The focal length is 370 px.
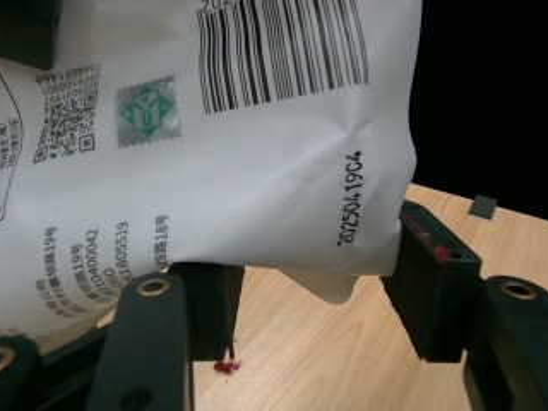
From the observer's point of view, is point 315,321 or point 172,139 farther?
point 315,321

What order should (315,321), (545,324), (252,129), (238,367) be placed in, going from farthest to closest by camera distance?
(315,321) > (238,367) > (252,129) > (545,324)

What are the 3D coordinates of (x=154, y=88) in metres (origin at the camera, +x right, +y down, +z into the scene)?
(-0.028, -0.028, 0.088)

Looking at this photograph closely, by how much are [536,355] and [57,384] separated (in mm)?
76

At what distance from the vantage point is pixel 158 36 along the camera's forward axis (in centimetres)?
8.7

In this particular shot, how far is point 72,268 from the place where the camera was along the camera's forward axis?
89 millimetres

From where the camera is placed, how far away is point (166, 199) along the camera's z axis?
8.1 cm

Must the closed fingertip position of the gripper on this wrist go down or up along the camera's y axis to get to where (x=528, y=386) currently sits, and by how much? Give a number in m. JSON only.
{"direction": "down", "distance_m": 0.017}

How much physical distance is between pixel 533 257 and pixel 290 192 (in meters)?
0.31

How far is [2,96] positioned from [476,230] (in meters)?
0.36

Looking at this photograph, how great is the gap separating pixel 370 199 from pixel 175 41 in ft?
0.19

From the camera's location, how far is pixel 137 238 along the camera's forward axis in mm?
79

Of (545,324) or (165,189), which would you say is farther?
(165,189)

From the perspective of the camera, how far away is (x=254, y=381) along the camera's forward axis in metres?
0.20

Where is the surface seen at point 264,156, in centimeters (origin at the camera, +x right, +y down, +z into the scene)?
(-0.2, -1.0, 7.9)

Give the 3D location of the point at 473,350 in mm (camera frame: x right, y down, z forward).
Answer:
(40, 29, 73)

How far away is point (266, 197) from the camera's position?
7.7 centimetres

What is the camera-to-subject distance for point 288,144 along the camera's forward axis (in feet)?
0.25

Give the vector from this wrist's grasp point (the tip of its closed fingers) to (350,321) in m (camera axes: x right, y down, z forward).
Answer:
(0.040, 0.068, 0.130)

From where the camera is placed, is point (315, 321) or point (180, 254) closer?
point (180, 254)

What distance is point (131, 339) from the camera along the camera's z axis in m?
0.06

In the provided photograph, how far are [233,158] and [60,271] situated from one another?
0.06 meters

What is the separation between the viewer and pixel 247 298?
0.850 feet

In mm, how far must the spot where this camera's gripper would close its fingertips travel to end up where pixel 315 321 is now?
147

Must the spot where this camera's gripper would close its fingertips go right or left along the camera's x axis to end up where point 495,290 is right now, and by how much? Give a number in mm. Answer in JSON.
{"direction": "right", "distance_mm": 31}

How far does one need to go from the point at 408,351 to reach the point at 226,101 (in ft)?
0.66

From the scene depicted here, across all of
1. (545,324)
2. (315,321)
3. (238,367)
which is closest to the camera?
(545,324)
